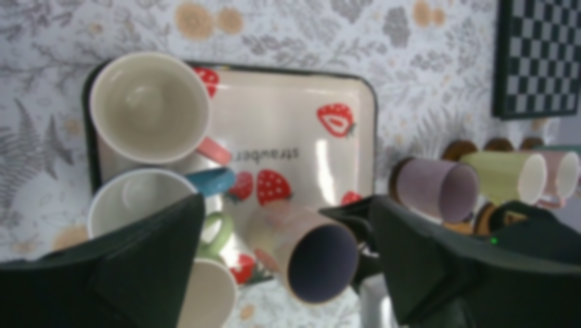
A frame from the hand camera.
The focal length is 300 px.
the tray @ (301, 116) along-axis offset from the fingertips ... 22.0 cm.
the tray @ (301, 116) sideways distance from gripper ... 1.5 cm to the right.
